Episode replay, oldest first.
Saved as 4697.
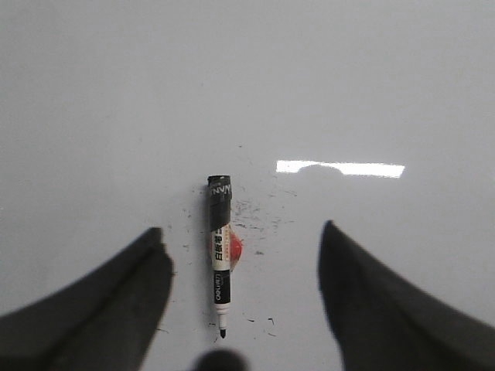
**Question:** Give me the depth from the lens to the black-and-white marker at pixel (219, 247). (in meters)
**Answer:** about 0.324 metres

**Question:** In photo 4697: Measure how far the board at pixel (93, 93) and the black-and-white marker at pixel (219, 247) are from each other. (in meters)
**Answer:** about 0.184 metres

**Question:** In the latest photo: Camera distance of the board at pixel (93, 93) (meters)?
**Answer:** about 0.353 metres

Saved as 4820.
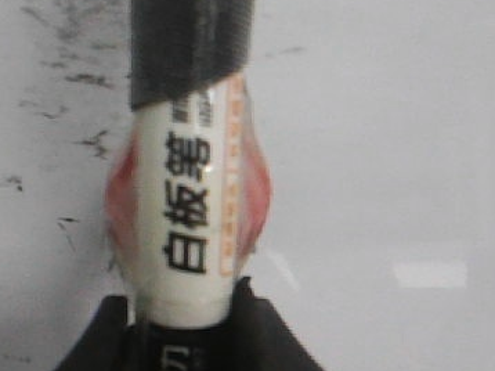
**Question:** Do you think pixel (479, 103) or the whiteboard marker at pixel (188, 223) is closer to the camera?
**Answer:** the whiteboard marker at pixel (188, 223)

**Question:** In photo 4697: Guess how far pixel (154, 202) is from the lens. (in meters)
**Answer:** about 0.350 metres

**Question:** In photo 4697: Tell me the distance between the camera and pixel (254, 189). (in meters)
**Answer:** about 0.351 metres

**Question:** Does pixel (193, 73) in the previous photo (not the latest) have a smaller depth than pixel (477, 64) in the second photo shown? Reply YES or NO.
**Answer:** NO

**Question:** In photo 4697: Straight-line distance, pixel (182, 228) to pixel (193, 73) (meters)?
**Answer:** about 0.145 metres

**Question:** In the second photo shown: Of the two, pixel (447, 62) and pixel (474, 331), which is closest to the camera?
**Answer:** pixel (447, 62)

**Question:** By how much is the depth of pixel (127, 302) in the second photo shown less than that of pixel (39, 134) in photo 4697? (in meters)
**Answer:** 0.236 metres

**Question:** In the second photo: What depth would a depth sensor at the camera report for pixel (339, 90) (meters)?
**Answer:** about 0.160 metres

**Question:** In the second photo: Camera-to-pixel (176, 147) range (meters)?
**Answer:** about 0.090 metres

